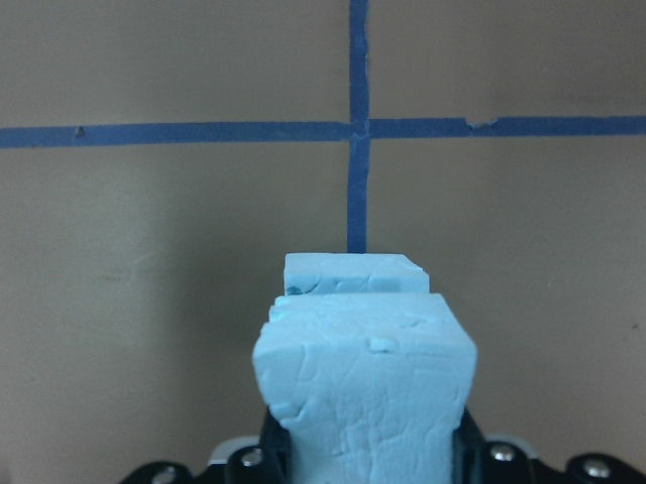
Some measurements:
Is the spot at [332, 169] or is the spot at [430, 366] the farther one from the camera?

The spot at [332, 169] is more distant.

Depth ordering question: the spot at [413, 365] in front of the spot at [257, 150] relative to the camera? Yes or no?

Yes

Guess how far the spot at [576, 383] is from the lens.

Around 25.9 centimetres.

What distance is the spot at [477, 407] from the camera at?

The camera is 25.9 centimetres from the spot at [477, 407].

